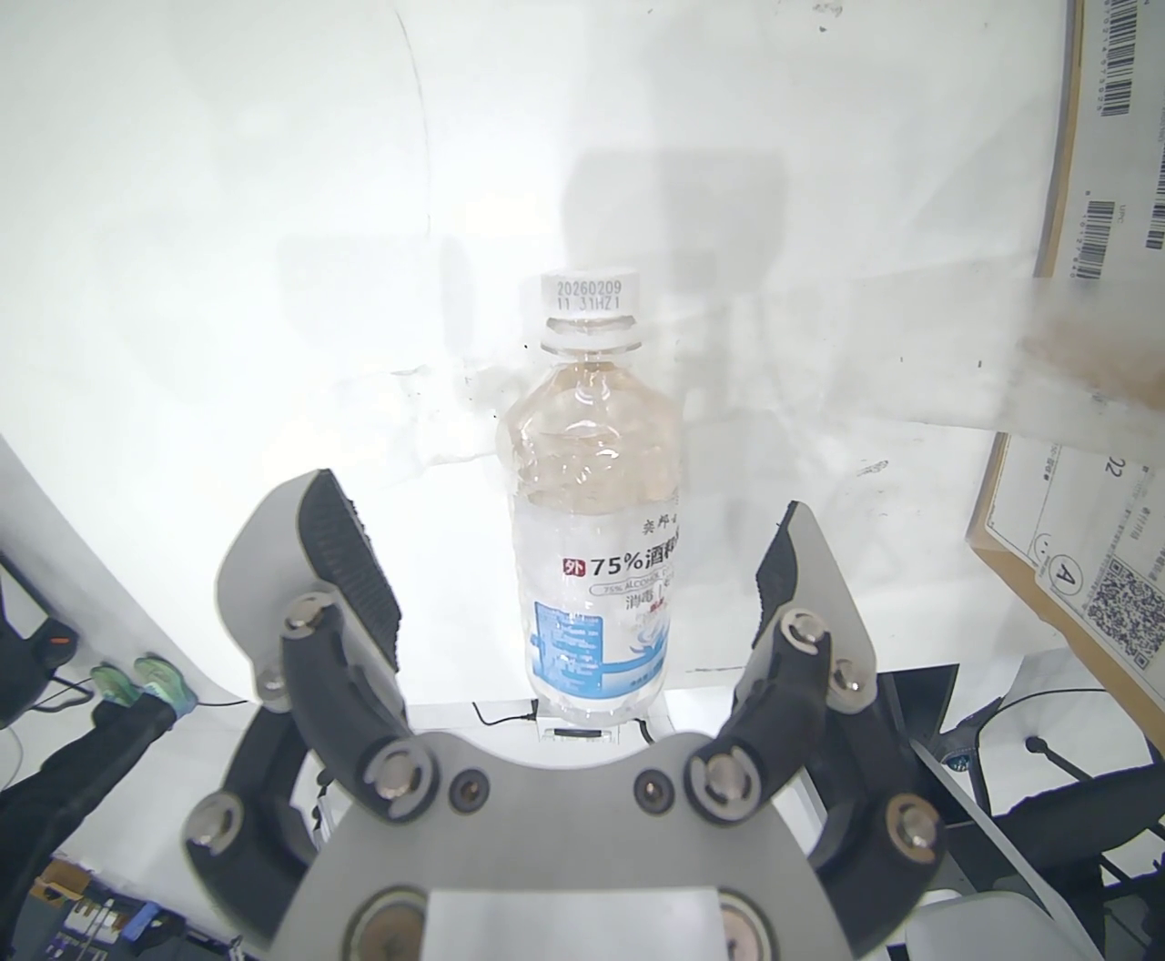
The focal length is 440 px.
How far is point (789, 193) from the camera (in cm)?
13.8
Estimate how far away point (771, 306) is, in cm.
15.7
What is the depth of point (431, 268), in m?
0.158
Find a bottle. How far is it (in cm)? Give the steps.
Pixel: (588, 449)
Opposite edges: (513, 498), (677, 498)
Size in the image = 677 - 513 = 164 px
Physical size ≈ 5.4 cm
Depth = focal length * physical size / size in the image = 440 * 5.4 / 164 = 14.5 cm
